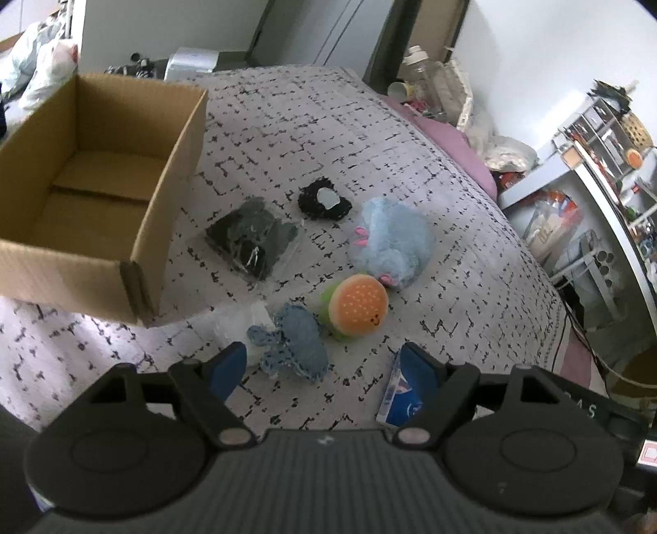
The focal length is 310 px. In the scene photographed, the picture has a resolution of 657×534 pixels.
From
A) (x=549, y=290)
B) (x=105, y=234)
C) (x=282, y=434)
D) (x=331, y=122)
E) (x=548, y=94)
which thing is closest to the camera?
(x=282, y=434)

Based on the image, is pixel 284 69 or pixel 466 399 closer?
pixel 466 399

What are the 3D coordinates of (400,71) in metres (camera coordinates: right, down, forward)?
(0.200, -0.529, 0.654)

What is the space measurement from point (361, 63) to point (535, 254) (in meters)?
0.964

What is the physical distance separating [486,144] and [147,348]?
827 mm

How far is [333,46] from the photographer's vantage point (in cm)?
103.5

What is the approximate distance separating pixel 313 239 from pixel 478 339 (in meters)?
0.230

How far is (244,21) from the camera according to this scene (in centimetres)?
107.8

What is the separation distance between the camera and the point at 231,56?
4.045 ft

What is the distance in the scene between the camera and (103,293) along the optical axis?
0.140 m

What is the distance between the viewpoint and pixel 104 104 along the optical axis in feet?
0.677

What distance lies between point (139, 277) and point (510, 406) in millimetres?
171

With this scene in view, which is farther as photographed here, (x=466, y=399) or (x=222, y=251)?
(x=222, y=251)

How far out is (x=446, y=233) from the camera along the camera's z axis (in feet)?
1.360

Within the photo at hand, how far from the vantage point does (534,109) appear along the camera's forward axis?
0.705 meters

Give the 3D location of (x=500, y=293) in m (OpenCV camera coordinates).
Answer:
(0.257, 0.028, 0.393)

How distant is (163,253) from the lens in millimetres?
204

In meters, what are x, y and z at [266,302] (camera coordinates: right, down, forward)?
(-0.048, 0.023, 0.250)

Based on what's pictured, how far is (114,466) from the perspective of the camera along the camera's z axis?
0.041m

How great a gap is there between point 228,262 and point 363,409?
171 millimetres

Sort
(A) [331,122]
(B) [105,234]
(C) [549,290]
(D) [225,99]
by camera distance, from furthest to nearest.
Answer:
(C) [549,290] > (A) [331,122] > (D) [225,99] > (B) [105,234]

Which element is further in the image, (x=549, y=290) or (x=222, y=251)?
(x=549, y=290)
